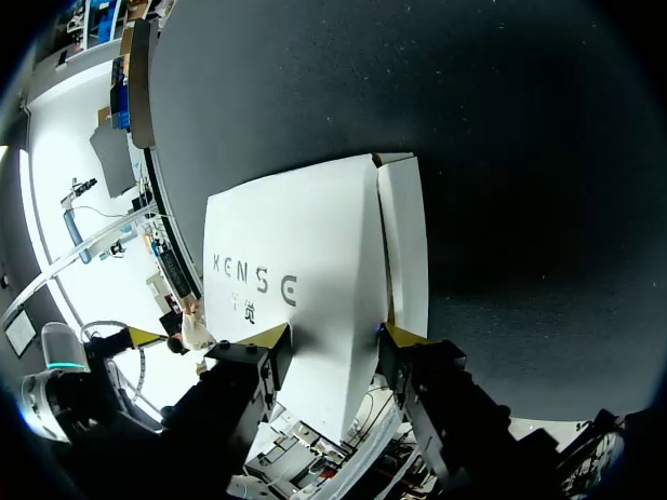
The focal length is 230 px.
the spot at pixel (162, 370) vs the lid located at (293, 258) farther = the spot at pixel (162, 370)
the spot at pixel (498, 400) camera depth = 12.5 centimeters
closest between the spot at pixel (287, 158) and the spot at pixel (167, 377) = the spot at pixel (287, 158)
nearer item, the spot at pixel (397, 231) vs the spot at pixel (298, 232) = the spot at pixel (397, 231)
the spot at pixel (453, 311) depth (from camera) = 12.8 centimeters
distance between the spot at pixel (498, 400) and the lid located at (293, 258) = 20.8 centimeters
